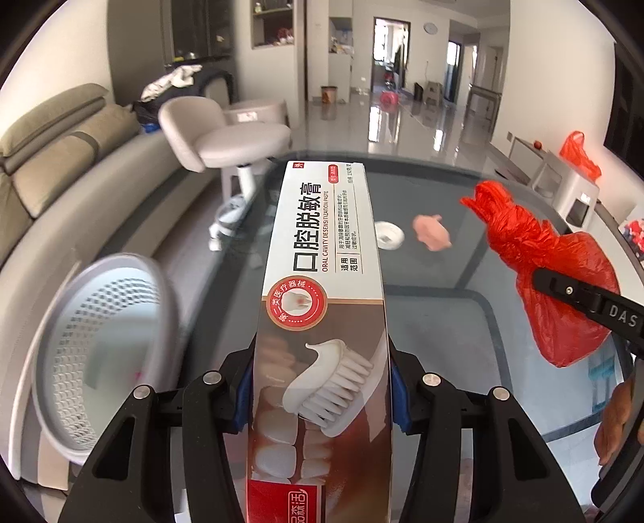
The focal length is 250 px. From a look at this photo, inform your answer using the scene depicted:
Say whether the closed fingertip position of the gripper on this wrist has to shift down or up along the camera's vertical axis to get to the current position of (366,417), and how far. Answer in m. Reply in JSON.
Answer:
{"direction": "down", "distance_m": 0.018}

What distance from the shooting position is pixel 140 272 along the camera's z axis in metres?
0.24

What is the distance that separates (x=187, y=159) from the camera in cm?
55.7

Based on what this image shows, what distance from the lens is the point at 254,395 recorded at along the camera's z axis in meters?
0.08

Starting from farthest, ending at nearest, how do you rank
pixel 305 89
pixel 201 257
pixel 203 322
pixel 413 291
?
pixel 305 89, pixel 201 257, pixel 413 291, pixel 203 322

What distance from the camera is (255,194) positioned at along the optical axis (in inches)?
14.57

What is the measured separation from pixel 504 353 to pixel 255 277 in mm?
282

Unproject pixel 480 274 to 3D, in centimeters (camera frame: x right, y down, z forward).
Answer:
(20.1, 0.6, 26.8)

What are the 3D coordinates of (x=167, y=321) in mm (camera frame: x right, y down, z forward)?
(-133, 45, 179)

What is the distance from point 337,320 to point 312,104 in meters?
3.99

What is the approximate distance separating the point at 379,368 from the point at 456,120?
4880mm

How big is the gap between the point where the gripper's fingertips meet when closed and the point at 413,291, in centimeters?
15.3

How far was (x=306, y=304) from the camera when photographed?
0.325ft

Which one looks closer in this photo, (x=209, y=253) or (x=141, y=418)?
(x=141, y=418)

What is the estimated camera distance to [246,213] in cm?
33.6

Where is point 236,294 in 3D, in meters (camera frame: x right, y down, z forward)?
(-0.089, 0.026, 0.246)

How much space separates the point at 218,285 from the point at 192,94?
3.290 feet

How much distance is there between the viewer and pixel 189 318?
22.0 centimetres

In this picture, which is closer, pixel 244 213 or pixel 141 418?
pixel 141 418

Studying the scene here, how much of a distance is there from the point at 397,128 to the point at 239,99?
178.3cm

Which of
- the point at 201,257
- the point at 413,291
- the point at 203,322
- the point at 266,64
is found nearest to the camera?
the point at 203,322

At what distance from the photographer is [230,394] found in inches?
2.74

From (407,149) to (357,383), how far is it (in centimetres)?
235.4

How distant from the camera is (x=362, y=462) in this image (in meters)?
0.07

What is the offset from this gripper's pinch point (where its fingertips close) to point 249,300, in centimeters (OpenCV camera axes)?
(-7.4, -0.3, 11.3)

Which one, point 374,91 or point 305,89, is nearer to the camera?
point 305,89

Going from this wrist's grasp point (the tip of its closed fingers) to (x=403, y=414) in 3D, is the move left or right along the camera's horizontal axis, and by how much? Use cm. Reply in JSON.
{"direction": "right", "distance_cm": 2.6}
